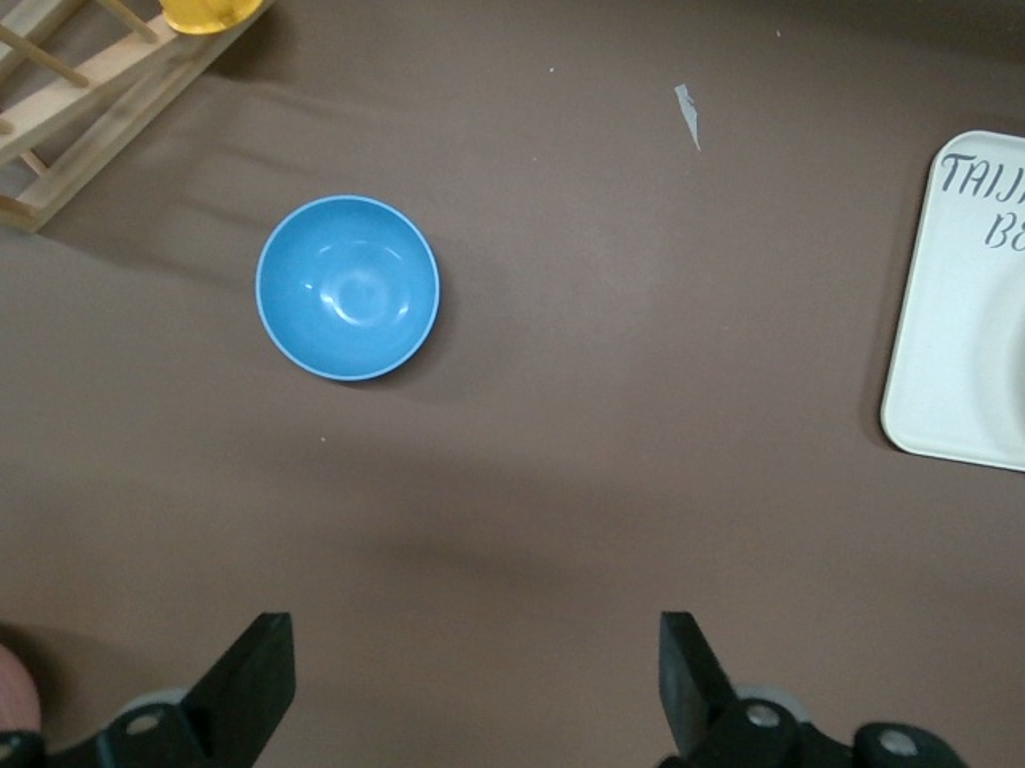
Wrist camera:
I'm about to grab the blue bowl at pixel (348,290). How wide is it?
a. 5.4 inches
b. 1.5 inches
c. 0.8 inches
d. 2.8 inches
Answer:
a
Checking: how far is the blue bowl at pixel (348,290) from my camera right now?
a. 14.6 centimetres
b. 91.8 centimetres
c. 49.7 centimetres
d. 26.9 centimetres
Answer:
c
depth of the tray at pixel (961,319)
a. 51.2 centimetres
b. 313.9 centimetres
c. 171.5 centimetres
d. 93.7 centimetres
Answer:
a
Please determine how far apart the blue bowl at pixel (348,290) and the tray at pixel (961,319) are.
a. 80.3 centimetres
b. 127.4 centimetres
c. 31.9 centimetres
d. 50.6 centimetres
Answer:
d
